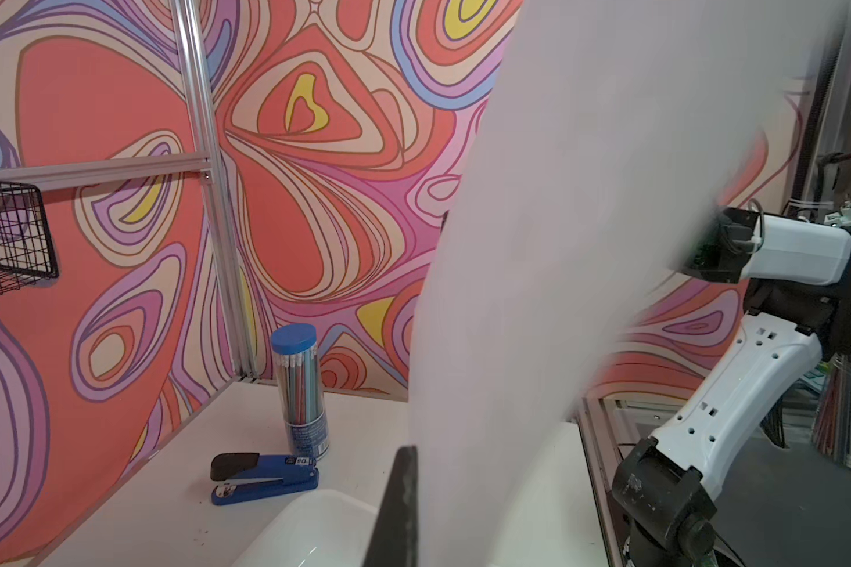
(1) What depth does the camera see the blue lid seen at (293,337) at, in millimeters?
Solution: Seen from the camera, the blue lid seen at (293,337) lies at a depth of 596 mm.
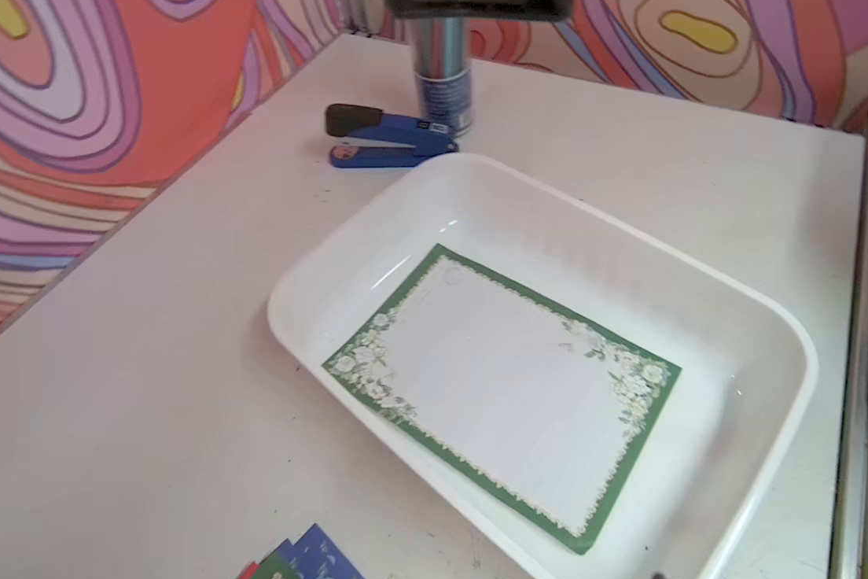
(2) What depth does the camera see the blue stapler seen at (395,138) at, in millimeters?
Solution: Seen from the camera, the blue stapler seen at (395,138) lies at a depth of 599 mm.
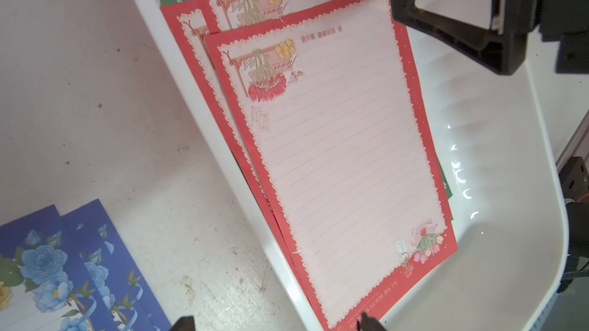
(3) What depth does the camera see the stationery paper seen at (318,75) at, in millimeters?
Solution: Seen from the camera, the stationery paper seen at (318,75) lies at a depth of 219 mm.
